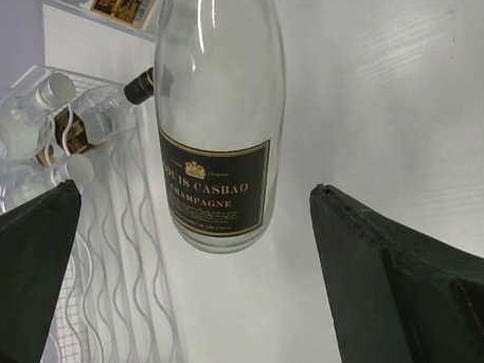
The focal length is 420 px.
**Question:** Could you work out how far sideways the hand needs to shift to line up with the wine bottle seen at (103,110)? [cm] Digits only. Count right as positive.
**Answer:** -14

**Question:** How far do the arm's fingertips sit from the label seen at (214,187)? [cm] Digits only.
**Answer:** 8

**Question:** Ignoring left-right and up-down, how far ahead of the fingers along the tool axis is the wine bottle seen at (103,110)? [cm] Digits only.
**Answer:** 30

